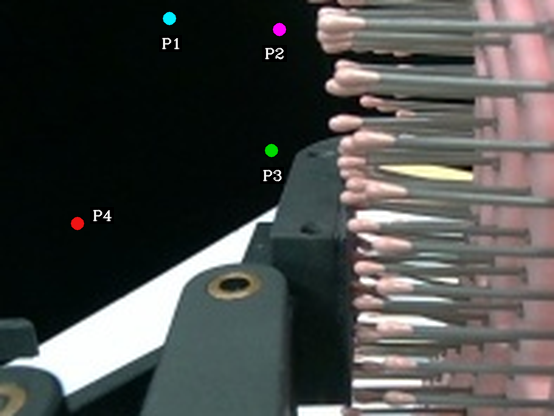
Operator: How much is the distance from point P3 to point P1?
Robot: Around 0.36 m
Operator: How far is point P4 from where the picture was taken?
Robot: Around 1.21 m
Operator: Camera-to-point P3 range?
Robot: Around 1.42 m
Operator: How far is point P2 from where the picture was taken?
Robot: Around 1.36 m
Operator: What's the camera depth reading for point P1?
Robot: Around 1.22 m
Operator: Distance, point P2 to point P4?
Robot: Around 0.58 m
